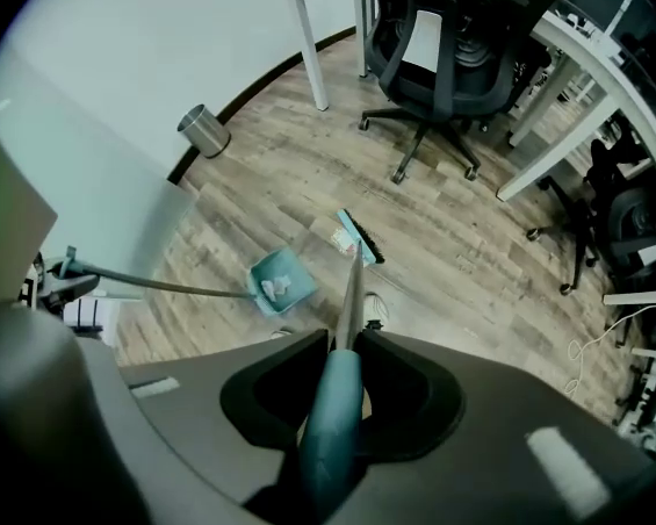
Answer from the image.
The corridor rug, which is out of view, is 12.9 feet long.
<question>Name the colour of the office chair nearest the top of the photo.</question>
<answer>Mostly black</answer>
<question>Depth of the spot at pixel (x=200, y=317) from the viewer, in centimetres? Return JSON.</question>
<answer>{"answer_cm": 84.2}</answer>
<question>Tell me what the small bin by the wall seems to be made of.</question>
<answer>Shiny metal, probably steel</answer>
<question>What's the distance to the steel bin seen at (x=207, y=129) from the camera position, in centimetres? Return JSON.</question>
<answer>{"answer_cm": 80.2}</answer>
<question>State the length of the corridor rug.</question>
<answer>12.9 feet</answer>
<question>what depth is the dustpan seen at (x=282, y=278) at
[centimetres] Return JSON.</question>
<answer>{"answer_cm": 76.2}</answer>
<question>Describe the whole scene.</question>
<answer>A robot's view looks down on an office floor, with a cleaning tool held in front of it and a scoop on a long handle off to the left. Office chairs and desks stand towards the top and right, and a small bin sits by the wall. A loose cable trails across the floor on the right.</answer>
